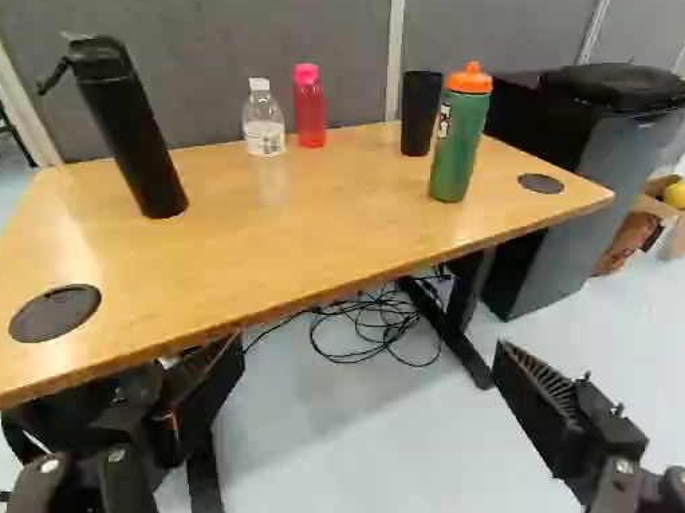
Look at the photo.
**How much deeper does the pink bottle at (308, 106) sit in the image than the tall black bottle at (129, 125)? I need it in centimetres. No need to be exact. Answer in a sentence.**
Measured from the camera, the pink bottle at (308, 106) sits behind the tall black bottle at (129, 125) by 30 cm.

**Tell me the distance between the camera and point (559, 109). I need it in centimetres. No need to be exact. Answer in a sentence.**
The depth of point (559, 109) is 84 cm.

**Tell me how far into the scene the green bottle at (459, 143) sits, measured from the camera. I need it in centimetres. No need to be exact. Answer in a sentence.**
The depth of the green bottle at (459, 143) is 53 cm.

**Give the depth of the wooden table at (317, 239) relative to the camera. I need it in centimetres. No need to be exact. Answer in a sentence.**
From the look of it, the wooden table at (317, 239) is 51 cm from the camera.

